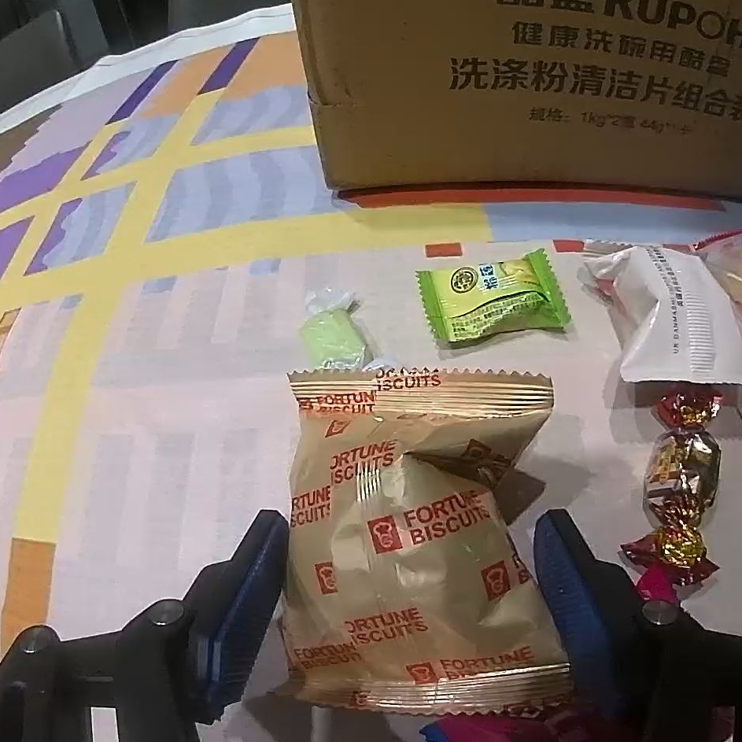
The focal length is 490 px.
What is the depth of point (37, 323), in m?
0.177
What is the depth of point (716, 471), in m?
0.111
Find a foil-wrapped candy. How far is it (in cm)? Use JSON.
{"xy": [681, 474], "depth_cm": 10.9}
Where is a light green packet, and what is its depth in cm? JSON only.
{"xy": [492, 301], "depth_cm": 14.8}
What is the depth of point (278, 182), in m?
0.207
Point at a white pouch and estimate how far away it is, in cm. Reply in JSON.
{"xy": [677, 325], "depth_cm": 12.0}
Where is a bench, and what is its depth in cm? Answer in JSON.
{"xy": [119, 411], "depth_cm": 14.9}
